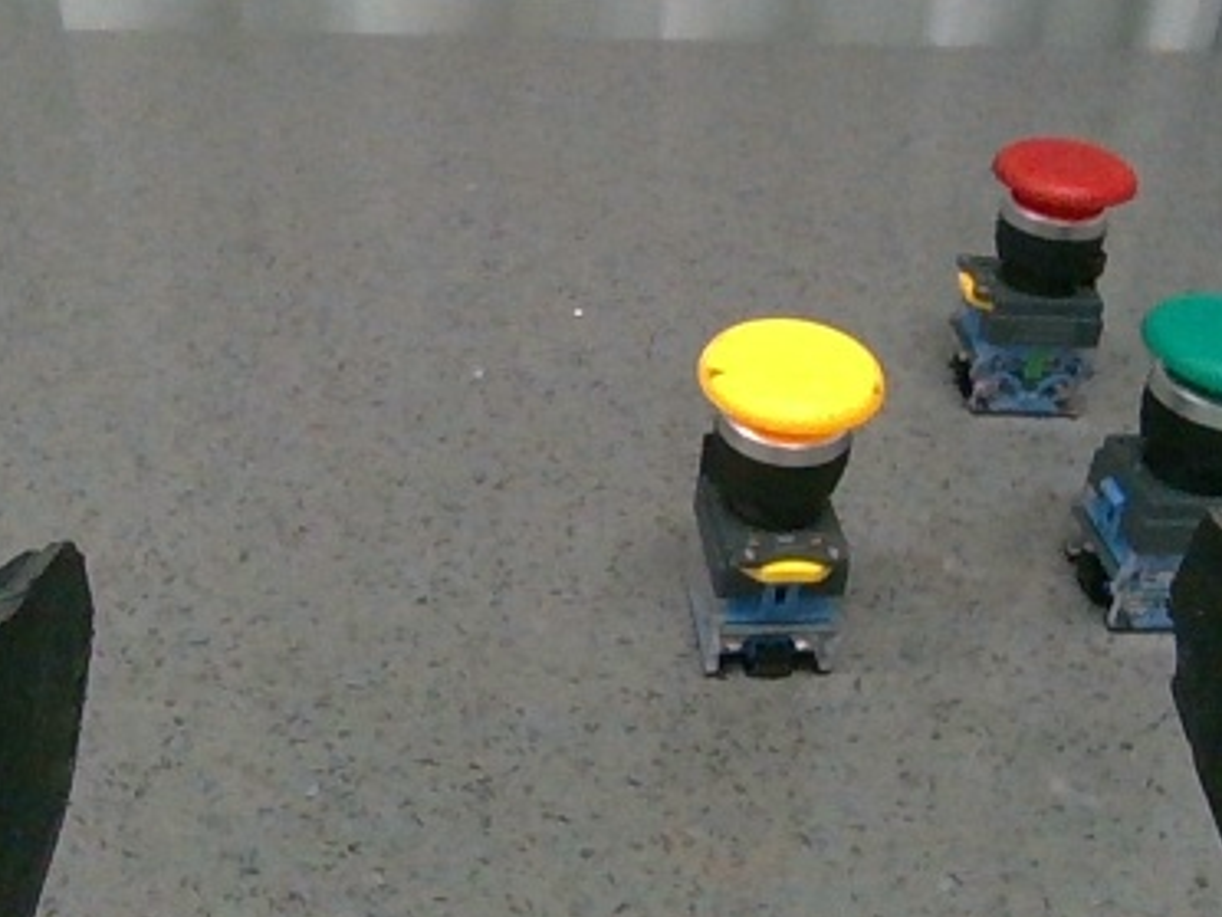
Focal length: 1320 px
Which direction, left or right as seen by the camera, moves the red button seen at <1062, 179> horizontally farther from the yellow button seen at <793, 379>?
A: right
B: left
A
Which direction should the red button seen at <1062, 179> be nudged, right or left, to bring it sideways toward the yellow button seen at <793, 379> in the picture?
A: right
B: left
B
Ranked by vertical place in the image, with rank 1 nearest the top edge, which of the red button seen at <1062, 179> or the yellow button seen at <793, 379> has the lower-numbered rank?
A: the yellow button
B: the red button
B
